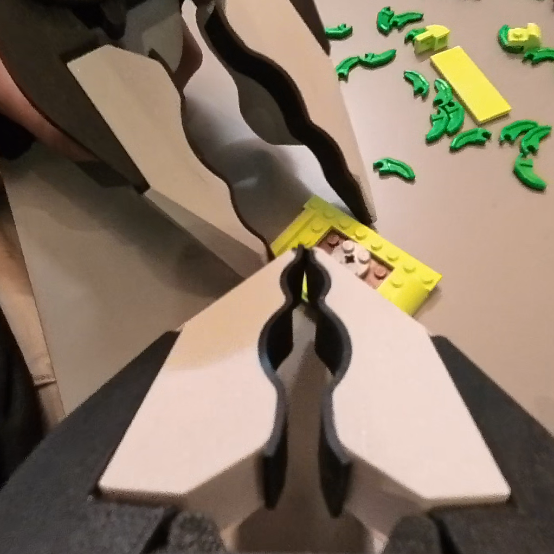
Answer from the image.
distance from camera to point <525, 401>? 14.3 centimetres
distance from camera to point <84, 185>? 22.4 centimetres
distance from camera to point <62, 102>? 13.3 centimetres
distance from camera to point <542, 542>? 5.5 centimetres
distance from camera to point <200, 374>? 8.5 centimetres
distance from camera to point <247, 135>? 22.0 centimetres
